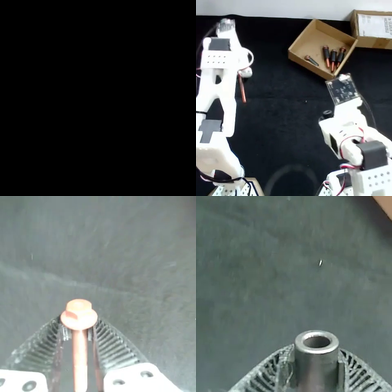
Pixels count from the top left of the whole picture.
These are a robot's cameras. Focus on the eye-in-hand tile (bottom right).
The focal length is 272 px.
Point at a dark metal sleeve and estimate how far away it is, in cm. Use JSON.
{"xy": [315, 378], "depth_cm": 12.0}
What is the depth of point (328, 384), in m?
0.123
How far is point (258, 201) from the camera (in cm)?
30.4
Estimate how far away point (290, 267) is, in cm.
28.9
